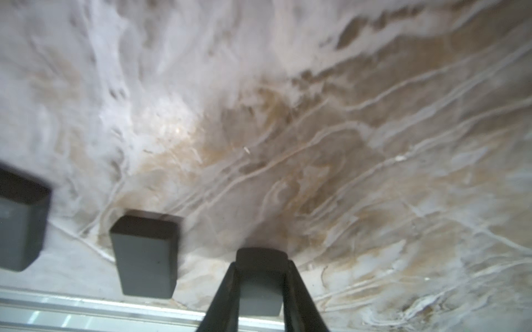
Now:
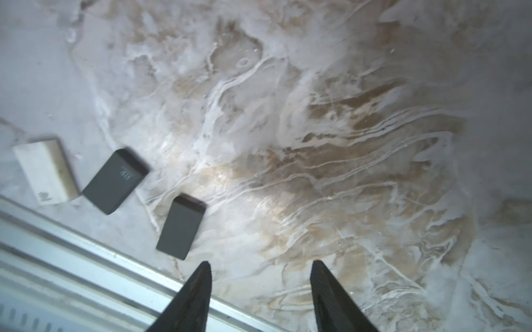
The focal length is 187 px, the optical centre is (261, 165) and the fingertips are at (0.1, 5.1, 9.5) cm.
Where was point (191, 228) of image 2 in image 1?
[161, 262]
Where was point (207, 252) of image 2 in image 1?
[205, 275]
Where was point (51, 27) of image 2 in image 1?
out of view
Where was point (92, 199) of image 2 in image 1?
out of view
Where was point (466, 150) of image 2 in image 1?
out of view
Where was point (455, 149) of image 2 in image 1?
out of view
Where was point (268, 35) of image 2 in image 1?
out of view
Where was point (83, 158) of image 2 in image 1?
out of view
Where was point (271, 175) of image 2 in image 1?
[277, 142]
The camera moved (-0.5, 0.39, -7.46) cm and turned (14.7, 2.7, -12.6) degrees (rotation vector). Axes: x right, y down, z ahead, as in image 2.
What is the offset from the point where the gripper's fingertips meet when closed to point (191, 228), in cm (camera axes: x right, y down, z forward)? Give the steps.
Same point in image 1: (161, 262)
Lens distortion: small
With the camera's turn undone = (161, 262) rotated by (-14.7, -2.7, 12.6) degrees = (101, 305)
Disparity in x = 101 - 191 = -90 px
Pixels from centre = 101 - 261 = -160 px
Depth = (focal length * move right - pixels from centre * move ahead) / disparity = (187 * (-0.5) - (-160) * (-7.46)) / (-90) = (-93.5 - 1193.6) / (-90) = -1287.1 / (-90) = 14.3 cm
Right of the camera: about -5.4 cm
Down from the camera: about 4.5 cm
Offset = (right, down, depth) - fingertips = (-5.4, 4.5, 14.3) - (0.1, 5.1, 9.5) = (-5.5, -0.6, 4.8) cm
Between the fingers? no
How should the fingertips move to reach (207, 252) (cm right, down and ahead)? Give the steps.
Same point in image 1: (205, 275)
Lens distortion: small
With the camera's turn undone = (205, 275) rotated by (-14.7, -2.7, 12.6) degrees = (148, 335)
Disparity in y = 335 - 252 = 83 px
Pixels from centre = 335 - 165 = 170 px
Depth = (focal length * move down - pixels from centre * move ahead) / disparity = (187 * 0.39 - 170 * (-7.46)) / 83 = (72.93 - (-1268.2)) / 83 = 1341.13 / 83 = 16.2 cm
Right of the camera: about -4.6 cm
Down from the camera: about 7.0 cm
Offset = (right, down, depth) - fingertips = (-4.6, 7.0, 16.2) - (0.1, 5.1, 9.5) = (-4.7, 1.9, 6.7) cm
Between the fingers? no
